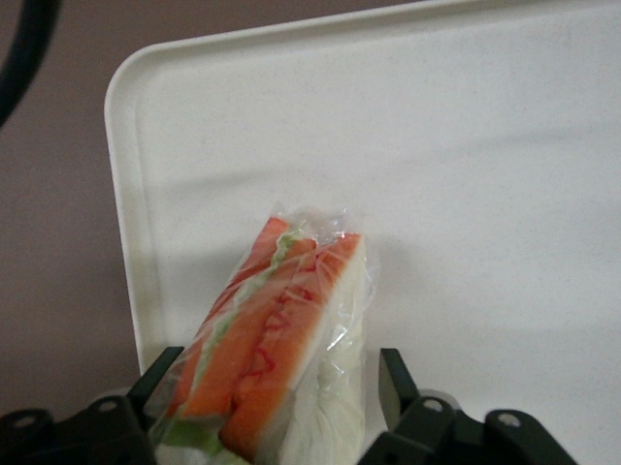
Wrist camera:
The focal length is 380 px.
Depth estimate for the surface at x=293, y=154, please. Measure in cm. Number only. 19.7
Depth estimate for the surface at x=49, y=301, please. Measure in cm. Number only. 22.5
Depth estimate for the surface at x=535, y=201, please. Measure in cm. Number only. 18.5
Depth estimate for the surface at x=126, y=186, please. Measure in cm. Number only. 20.6
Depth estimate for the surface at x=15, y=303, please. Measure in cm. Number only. 22.9
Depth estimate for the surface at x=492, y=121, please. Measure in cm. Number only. 18.4
